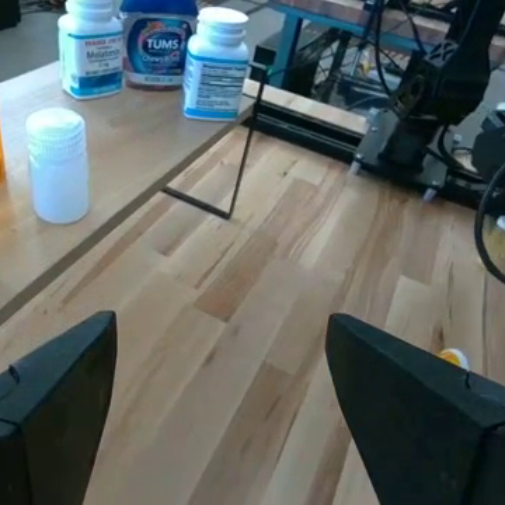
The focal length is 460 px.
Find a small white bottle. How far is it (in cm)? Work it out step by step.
Position in the image: (216, 46)
Edge pixels: (187, 60), (247, 68)
Apparent span = √((247 − 187)² + (68 − 60)²) = 61 px
Actual span ≈ 5.0 cm
Depth = focal length × actual span ÷ apparent span = 460 × 5.0 ÷ 61 = 37.7 cm
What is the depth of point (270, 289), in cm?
46.4
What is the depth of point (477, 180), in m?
0.622
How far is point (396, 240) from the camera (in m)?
0.550
